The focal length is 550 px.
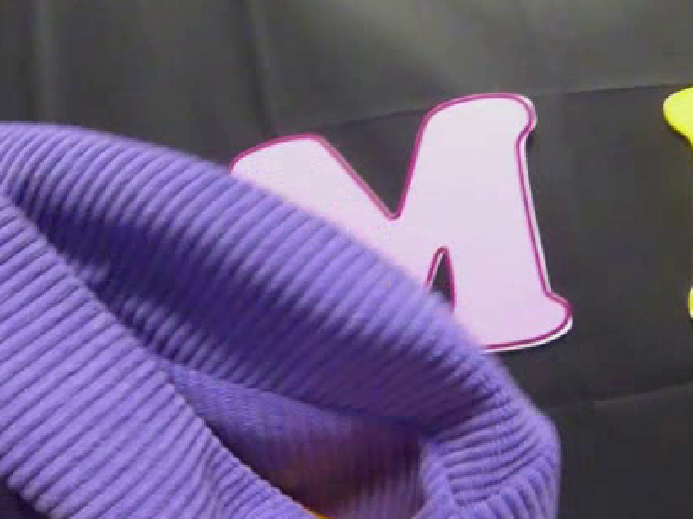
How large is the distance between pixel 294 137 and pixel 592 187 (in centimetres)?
31.7

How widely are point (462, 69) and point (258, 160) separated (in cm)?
24.6

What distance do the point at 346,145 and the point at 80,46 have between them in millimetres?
409

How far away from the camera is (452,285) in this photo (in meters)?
0.529

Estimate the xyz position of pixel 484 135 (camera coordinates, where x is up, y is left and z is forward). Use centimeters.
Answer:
(13.8, -14.2, 51.7)

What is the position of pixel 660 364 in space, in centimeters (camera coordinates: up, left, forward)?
(-12.3, -33.8, 49.3)

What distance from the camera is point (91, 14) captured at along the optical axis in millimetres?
607

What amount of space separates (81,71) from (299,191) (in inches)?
14.31

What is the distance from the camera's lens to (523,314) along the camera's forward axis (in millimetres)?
518

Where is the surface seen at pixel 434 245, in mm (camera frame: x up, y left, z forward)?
(16, -88, 532)

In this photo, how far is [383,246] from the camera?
1.776 ft

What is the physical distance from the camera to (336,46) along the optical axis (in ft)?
1.804

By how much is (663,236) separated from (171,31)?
2.040 feet

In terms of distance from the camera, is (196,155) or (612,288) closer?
(612,288)

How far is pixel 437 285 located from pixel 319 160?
18.8 centimetres

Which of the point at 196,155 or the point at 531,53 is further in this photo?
the point at 196,155

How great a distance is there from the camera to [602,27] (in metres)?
0.491

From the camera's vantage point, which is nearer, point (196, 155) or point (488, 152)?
point (488, 152)

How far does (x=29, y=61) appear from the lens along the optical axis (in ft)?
2.059

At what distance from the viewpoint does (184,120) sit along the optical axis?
0.589 metres

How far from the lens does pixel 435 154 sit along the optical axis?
1.730 ft
